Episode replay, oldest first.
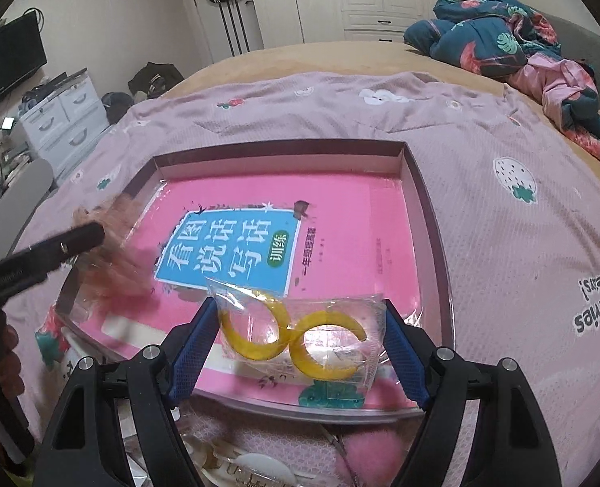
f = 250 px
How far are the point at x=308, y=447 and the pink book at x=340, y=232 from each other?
The pink book at x=340, y=232 lies at a distance from the point at x=308, y=447 of about 0.16 m.
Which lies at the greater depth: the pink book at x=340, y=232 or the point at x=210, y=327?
Comparing the point at x=210, y=327 and the pink book at x=340, y=232, the more distant object is the pink book at x=340, y=232.
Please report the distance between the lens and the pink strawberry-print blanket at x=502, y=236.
Along the camera's viewing axis, the pink strawberry-print blanket at x=502, y=236 is 0.16 m out.
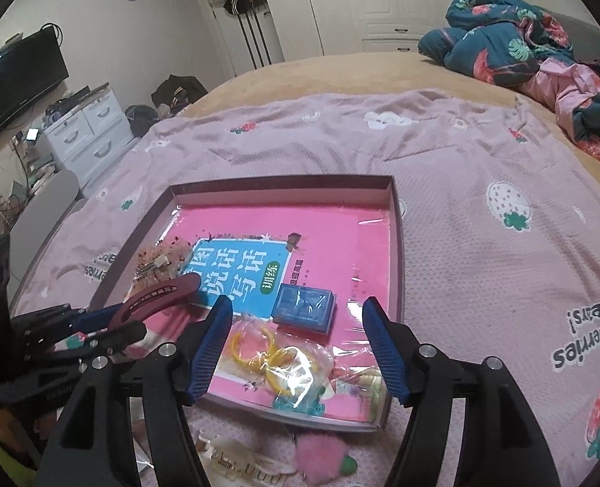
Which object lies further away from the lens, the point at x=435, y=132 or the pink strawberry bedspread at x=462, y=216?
Of the point at x=435, y=132 and the pink strawberry bedspread at x=462, y=216, the camera is farther from the point at x=435, y=132.
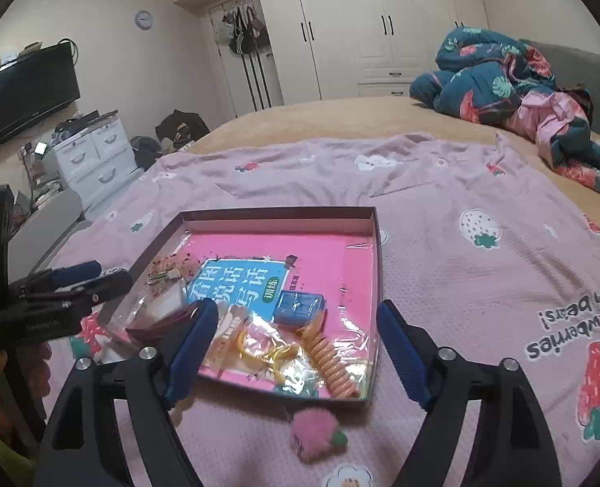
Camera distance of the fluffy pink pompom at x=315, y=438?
From the viewpoint of this photo, the fluffy pink pompom at x=315, y=438 is 0.12 m away.
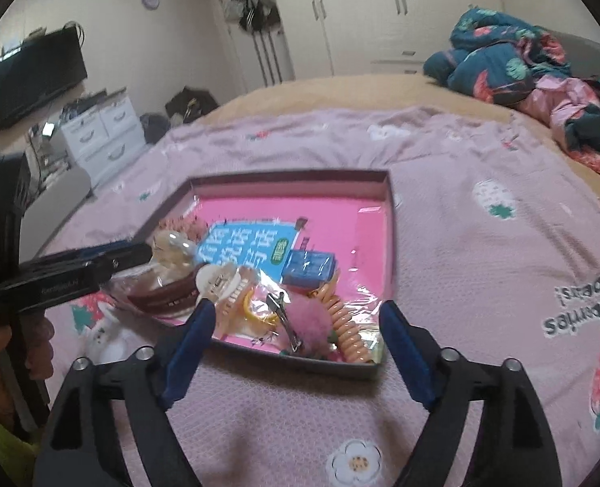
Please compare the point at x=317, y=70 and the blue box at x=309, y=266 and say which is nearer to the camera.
For the point at x=317, y=70 versus the blue box at x=309, y=266, closer to the camera is the blue box at x=309, y=266.
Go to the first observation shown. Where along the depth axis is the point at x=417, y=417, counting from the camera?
The point at x=417, y=417 has a depth from the camera of 0.09 m.
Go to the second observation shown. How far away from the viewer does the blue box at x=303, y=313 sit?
Looking through the camera, the blue box at x=303, y=313 is about 0.17 m away.
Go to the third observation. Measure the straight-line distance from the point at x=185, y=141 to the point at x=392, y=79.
The straight-line distance between the point at x=185, y=141 and the point at x=392, y=79 is 2.05 m.
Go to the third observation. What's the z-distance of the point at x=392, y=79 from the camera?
Seen from the camera, the point at x=392, y=79 lies at a depth of 1.94 m.
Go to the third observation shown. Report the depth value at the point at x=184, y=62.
From the look of it, the point at x=184, y=62 is 2.00 m from the camera.
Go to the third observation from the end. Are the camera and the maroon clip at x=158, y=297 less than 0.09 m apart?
No.
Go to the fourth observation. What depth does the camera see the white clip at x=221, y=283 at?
The distance from the camera to the white clip at x=221, y=283 is 0.19 m.
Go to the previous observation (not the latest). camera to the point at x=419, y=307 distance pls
The point at x=419, y=307 sits 0.21 m from the camera.
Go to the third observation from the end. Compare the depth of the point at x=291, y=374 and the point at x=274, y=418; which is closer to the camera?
When the point at x=291, y=374 and the point at x=274, y=418 are compared by distance to the camera, the closer is the point at x=274, y=418.
